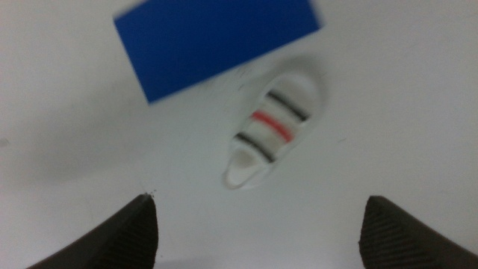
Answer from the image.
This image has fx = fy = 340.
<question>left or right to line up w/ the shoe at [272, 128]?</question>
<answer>right</answer>
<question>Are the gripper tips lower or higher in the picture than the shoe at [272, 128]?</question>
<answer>lower</answer>
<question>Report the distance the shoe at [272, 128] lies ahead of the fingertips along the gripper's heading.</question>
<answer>14.8cm</answer>
